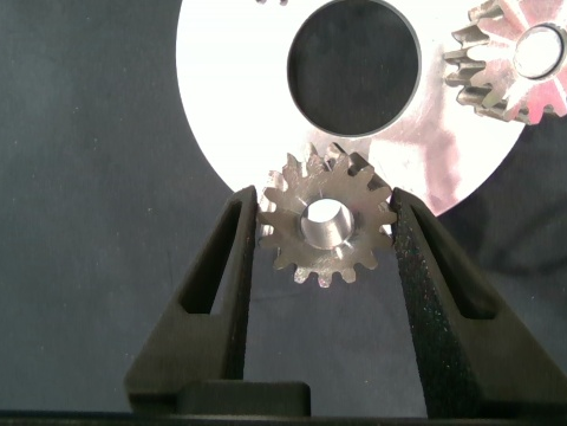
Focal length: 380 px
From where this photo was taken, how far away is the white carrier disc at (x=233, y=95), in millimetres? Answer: 153
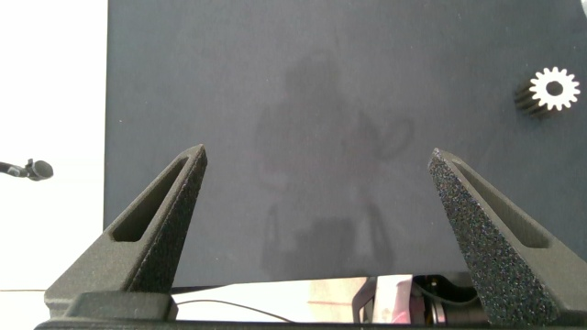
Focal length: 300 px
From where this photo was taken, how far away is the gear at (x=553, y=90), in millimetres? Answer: 284
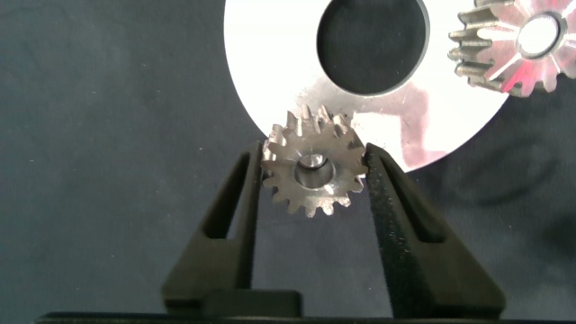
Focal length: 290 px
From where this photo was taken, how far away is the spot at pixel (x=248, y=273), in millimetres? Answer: 78
